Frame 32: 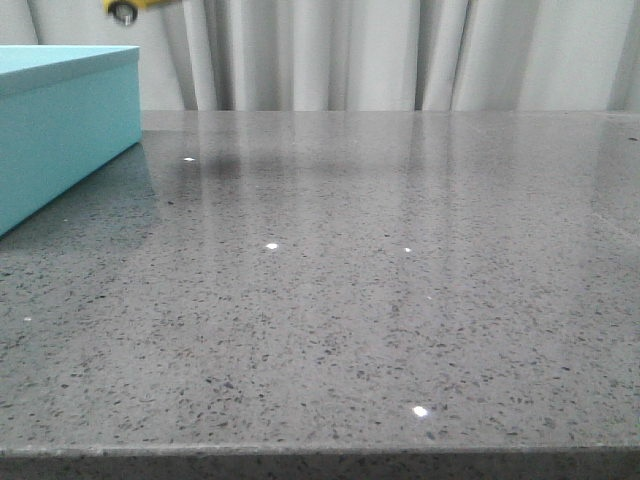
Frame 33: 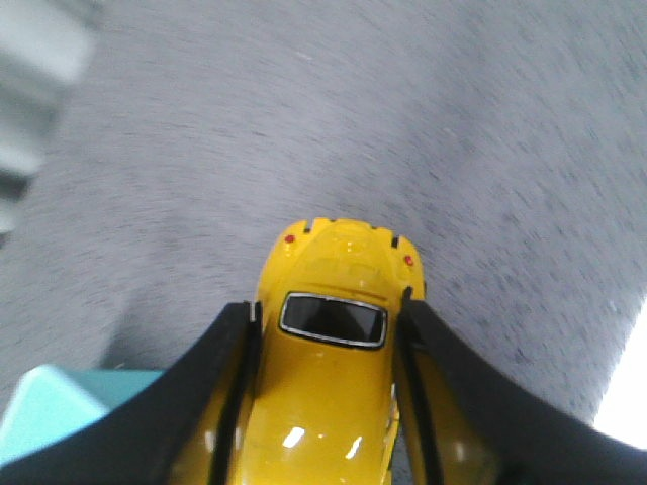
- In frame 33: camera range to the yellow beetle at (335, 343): 4.6 in
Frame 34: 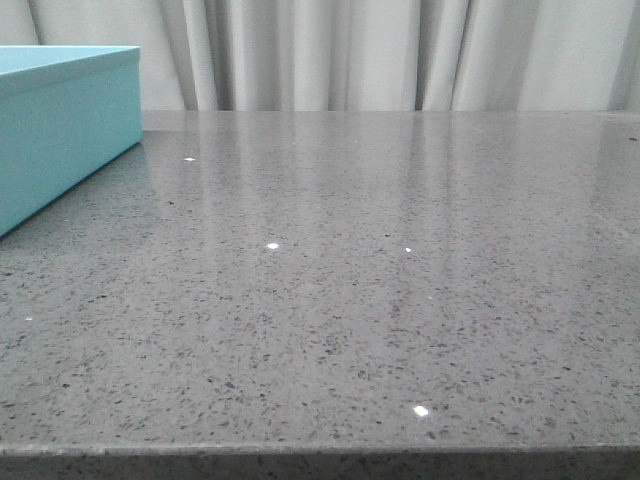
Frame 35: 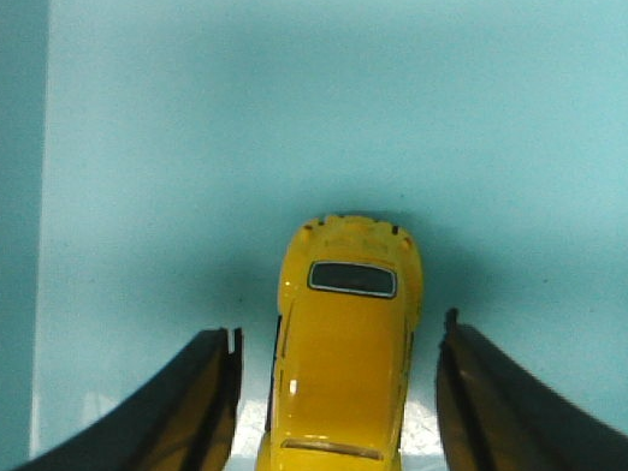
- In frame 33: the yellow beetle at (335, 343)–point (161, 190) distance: 11.5 in
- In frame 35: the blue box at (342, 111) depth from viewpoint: 8.4 in
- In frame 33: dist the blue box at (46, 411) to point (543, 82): 13.1 in
